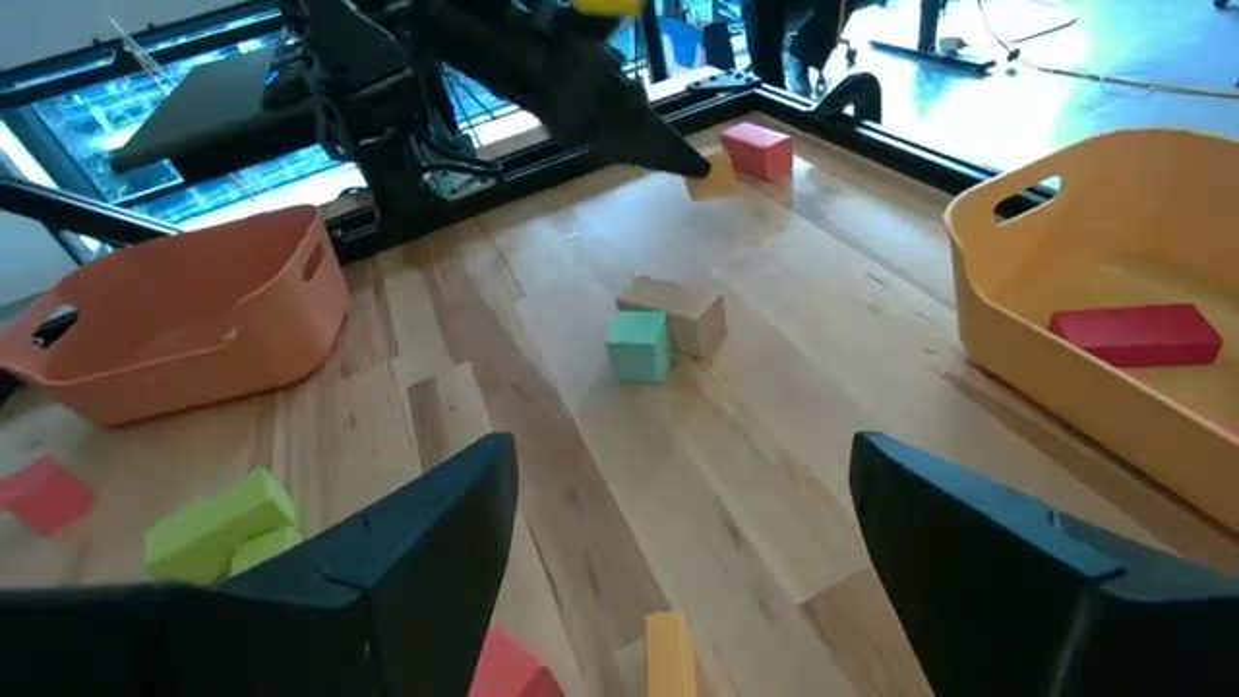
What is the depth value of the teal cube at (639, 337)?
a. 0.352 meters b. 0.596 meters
a. 0.352 meters
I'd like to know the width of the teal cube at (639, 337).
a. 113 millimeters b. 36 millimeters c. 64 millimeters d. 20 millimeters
b. 36 millimeters
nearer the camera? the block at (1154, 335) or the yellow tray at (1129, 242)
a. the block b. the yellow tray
a. the block
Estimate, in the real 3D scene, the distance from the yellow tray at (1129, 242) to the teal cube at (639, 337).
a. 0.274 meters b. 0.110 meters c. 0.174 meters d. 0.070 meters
a. 0.274 meters
